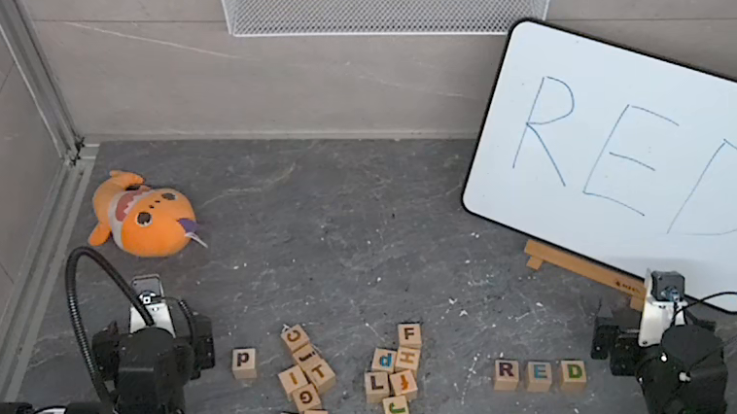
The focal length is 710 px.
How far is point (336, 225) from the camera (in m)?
1.115
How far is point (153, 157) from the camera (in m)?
1.219
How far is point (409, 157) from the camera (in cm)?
121.2
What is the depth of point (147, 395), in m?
0.724
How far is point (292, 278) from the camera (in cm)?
105.9
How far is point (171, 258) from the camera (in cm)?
107.1
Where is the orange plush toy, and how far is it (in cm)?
(139, 218), 101.4 cm
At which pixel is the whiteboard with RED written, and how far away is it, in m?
(633, 160), 0.946 m
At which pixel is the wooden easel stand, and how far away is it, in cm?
(538, 254), 103.5 cm
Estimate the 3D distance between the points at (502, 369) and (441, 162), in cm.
39.8
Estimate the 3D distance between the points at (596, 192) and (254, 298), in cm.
50.8
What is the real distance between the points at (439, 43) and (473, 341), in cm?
46.5
